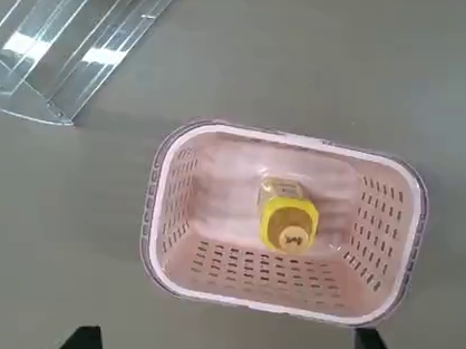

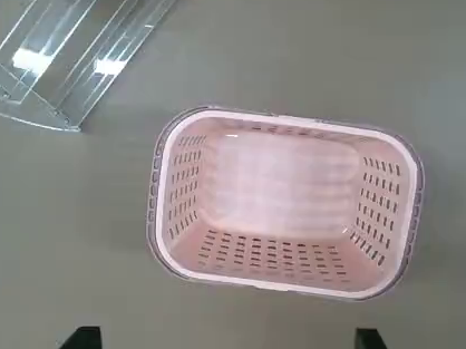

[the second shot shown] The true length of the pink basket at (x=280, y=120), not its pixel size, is thirty centimetres.
